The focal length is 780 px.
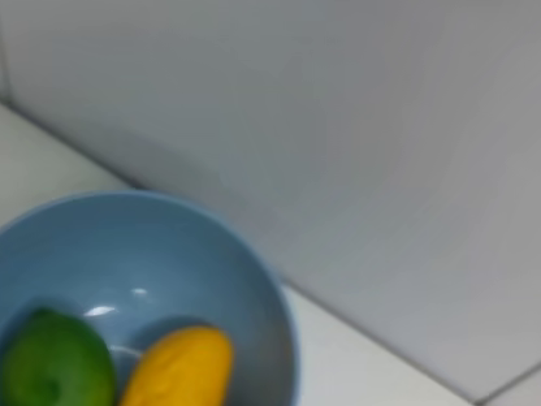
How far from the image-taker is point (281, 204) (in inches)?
18.94

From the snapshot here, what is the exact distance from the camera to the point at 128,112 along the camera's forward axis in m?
0.497

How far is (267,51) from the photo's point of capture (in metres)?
0.376

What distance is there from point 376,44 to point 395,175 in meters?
0.084

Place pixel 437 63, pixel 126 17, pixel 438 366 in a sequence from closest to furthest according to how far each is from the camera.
pixel 437 63
pixel 126 17
pixel 438 366

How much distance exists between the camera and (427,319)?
1.621 ft

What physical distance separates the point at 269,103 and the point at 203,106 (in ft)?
0.170

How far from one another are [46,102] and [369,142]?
0.269 m

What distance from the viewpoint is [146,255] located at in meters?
0.481

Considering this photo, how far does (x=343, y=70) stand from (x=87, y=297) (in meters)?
0.225

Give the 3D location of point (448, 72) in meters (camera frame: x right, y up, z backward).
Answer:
(0.073, 0.054, -0.327)

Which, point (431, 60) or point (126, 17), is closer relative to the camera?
point (431, 60)

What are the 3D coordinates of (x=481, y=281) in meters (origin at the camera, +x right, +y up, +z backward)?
(0.112, -0.042, -0.432)

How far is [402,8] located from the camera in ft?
1.027

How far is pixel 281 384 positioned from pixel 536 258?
0.144 metres

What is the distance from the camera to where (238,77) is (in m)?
0.405

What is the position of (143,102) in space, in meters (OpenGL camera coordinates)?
(-0.078, 0.062, -0.475)

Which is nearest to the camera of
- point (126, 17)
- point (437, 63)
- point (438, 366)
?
point (437, 63)

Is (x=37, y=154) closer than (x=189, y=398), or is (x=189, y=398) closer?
(x=189, y=398)

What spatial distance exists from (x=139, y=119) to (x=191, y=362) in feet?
0.523

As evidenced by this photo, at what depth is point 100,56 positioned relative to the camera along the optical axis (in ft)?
1.520

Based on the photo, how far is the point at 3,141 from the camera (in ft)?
1.867

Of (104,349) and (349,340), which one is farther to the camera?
(349,340)
